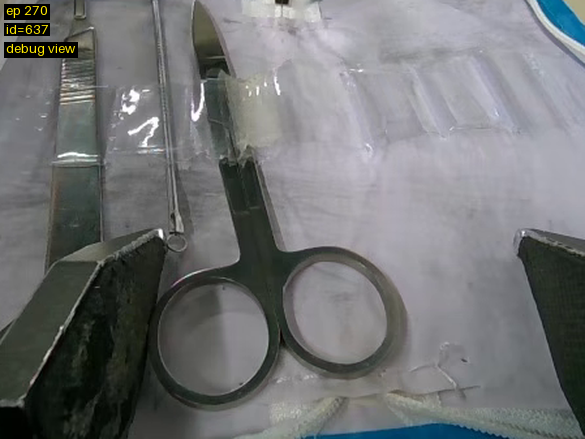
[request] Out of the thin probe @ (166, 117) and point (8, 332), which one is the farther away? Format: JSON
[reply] {"estimate": "thin probe @ (166, 117)"}
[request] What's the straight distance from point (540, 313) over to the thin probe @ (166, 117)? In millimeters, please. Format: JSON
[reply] {"estimate_mm": 93}
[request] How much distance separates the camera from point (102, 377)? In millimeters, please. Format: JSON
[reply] {"estimate_mm": 70}
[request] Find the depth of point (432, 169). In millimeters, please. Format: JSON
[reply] {"estimate_mm": 116}
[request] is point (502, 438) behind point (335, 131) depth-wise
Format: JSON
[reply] {"estimate": false}
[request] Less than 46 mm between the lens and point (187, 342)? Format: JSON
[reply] {"estimate": false}
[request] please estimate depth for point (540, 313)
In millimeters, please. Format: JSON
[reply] {"estimate_mm": 95}
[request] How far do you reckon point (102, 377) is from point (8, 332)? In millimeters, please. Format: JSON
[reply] {"estimate_mm": 14}
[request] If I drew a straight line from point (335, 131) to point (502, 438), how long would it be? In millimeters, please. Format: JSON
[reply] {"estimate_mm": 74}
